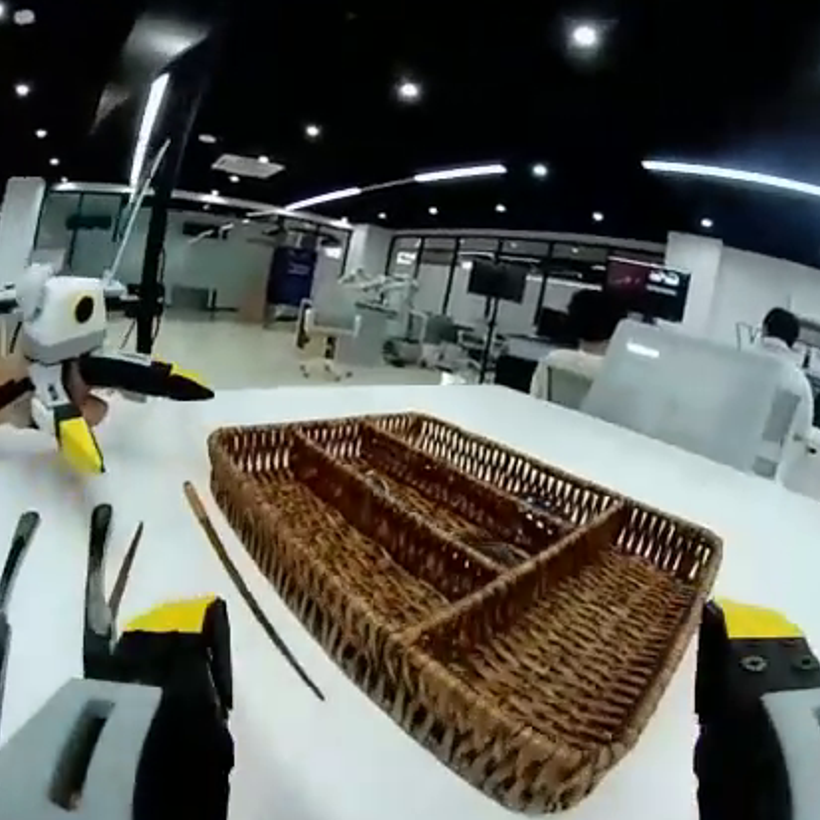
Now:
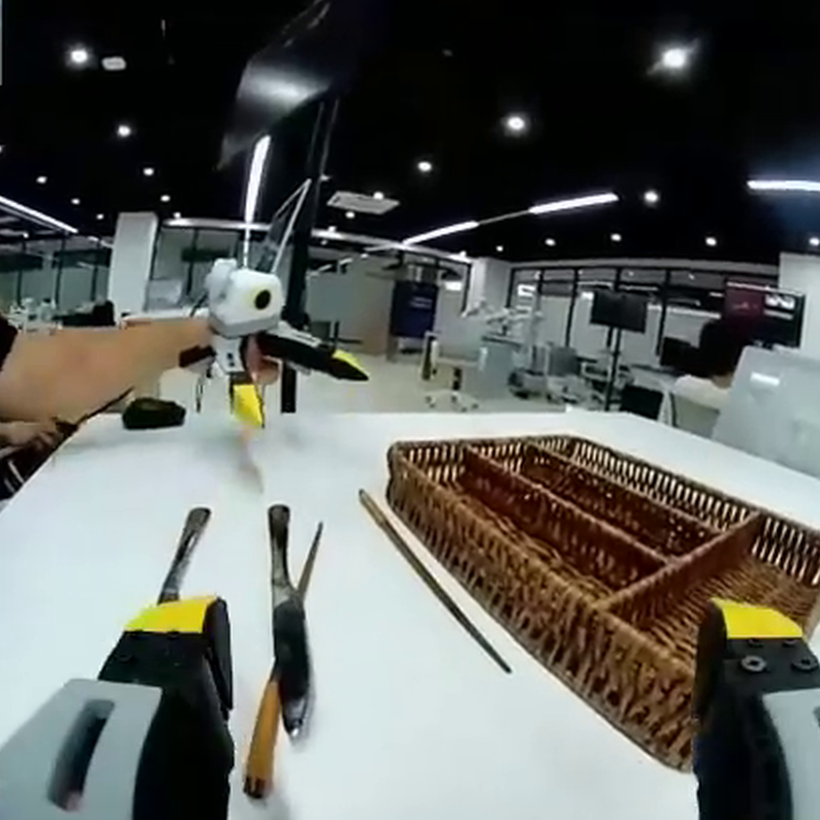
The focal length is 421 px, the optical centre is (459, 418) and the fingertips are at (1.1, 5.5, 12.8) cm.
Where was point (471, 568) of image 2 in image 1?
[282, 576]
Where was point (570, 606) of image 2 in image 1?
[371, 635]
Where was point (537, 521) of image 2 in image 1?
[363, 517]
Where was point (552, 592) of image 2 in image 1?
[352, 616]
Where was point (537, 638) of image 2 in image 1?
[350, 659]
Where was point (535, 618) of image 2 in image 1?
[344, 638]
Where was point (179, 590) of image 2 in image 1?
[8, 607]
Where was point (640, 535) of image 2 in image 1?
[485, 527]
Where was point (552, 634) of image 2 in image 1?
[364, 658]
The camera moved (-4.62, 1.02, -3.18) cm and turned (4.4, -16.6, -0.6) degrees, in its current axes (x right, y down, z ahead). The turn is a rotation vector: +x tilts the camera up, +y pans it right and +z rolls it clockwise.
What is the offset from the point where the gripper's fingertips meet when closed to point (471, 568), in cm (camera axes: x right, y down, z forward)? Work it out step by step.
Same point in image 1: (282, 576)
Lens distortion: too large to triangulate
Estimated depth: about 25.9 cm
Right of the camera: about 0.8 cm
Down from the camera: about 9.7 cm
From the fingertips = (right, down, depth) - fingertips = (0.8, 9.7, 25.9) - (1.1, 5.5, 12.8) = (-0.3, 4.2, 13.1) cm
Between the fingers? no
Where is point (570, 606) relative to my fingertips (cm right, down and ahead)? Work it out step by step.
Same point in image 1: (371, 635)
Lens distortion: too large to triangulate
Estimated depth: about 18.4 cm
Right of the camera: about 5.4 cm
Down from the camera: about 9.1 cm
From the fingertips = (right, down, depth) - fingertips = (5.4, 9.1, 18.4) - (1.1, 5.5, 12.8) = (4.3, 3.6, 5.6) cm
Between the fingers? no
